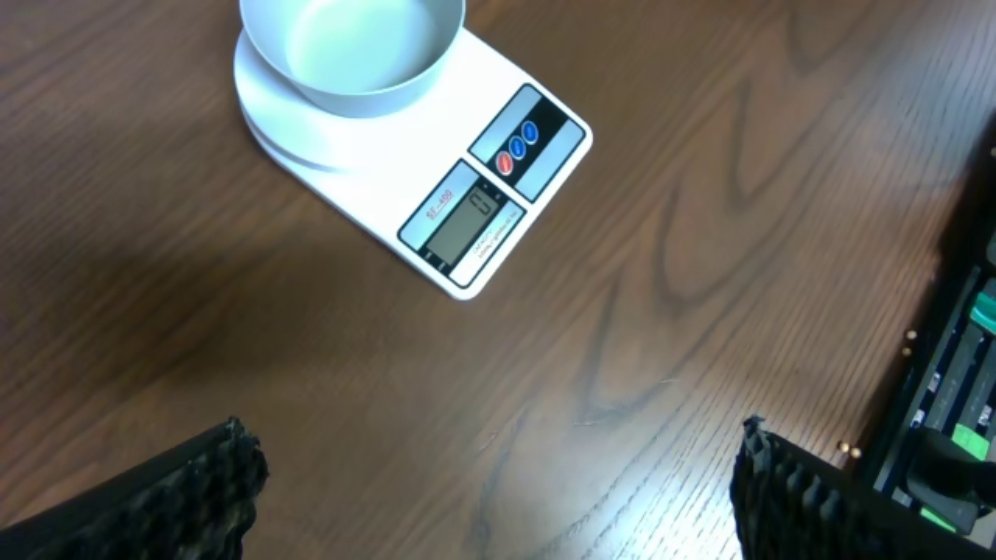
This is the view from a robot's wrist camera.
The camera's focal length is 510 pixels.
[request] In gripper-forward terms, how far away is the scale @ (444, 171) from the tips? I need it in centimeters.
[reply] 25.1 centimeters
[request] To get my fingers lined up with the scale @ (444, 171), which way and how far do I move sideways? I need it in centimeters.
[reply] Left 3.7 centimeters
